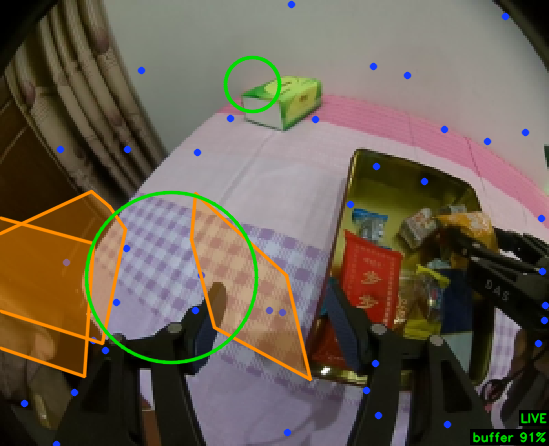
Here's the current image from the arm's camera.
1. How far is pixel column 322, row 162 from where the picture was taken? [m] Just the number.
0.278
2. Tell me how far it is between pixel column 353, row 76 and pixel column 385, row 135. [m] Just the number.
0.173
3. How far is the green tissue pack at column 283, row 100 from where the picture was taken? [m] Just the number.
0.286
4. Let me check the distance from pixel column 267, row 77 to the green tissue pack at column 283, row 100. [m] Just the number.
0.231
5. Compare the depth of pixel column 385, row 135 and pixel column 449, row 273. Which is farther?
pixel column 385, row 135
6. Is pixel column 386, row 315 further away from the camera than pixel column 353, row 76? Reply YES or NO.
NO
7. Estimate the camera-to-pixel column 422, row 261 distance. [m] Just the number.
0.185
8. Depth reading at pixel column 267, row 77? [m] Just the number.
0.425
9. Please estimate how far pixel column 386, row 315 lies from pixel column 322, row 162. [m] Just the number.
0.217
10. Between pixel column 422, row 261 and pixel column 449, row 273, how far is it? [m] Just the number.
0.048
